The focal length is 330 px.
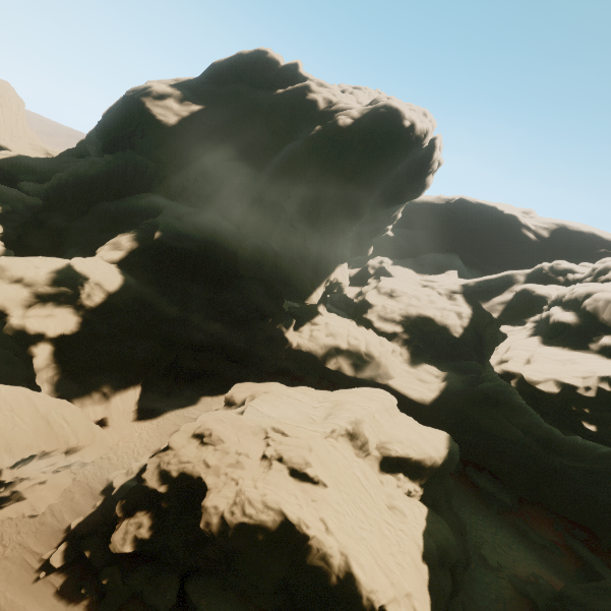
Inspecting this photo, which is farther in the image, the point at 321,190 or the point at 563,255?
the point at 563,255

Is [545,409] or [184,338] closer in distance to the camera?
[545,409]

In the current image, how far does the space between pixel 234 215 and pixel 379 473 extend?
32083 mm

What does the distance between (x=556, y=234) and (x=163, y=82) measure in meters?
72.5

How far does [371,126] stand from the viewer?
122 feet

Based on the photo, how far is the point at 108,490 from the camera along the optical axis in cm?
1983

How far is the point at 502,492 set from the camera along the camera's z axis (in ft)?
102

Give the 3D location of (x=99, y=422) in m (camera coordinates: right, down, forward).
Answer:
(-15.00, 8.48, 23.23)

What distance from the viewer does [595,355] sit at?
2332 centimetres

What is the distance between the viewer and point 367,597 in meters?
13.8

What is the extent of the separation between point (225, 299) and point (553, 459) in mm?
34753

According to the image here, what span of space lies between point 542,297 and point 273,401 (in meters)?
33.7

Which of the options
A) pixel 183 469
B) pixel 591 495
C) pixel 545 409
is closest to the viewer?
pixel 183 469

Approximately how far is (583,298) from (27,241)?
53.7 meters

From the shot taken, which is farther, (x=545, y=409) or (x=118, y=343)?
(x=118, y=343)

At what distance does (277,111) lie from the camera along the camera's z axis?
43.2 meters

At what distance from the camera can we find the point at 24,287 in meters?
23.2

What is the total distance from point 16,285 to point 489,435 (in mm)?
42480

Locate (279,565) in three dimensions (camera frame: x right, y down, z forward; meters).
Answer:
(-1.20, 11.70, 14.52)

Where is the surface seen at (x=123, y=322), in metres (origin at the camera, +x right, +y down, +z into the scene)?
(-14.64, 1.38, 25.81)

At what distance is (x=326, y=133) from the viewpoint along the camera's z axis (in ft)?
125

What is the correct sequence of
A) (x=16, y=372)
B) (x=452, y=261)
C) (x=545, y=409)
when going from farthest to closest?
(x=452, y=261) > (x=16, y=372) > (x=545, y=409)

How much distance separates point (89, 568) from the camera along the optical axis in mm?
15785
